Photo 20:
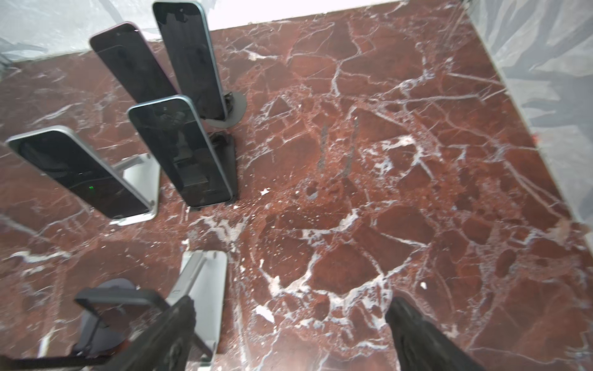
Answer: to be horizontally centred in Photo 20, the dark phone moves right.
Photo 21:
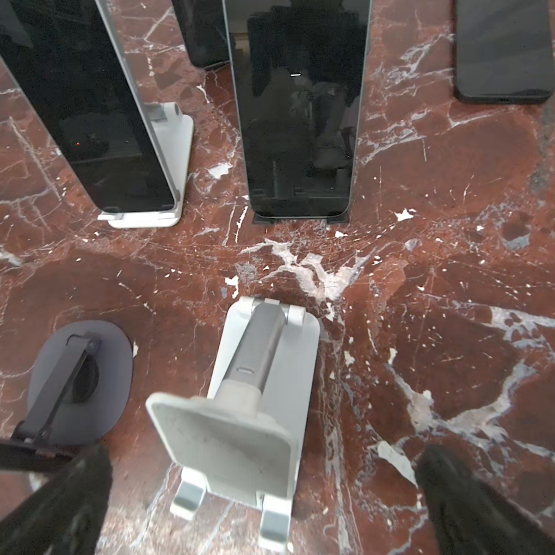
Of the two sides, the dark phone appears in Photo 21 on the right.
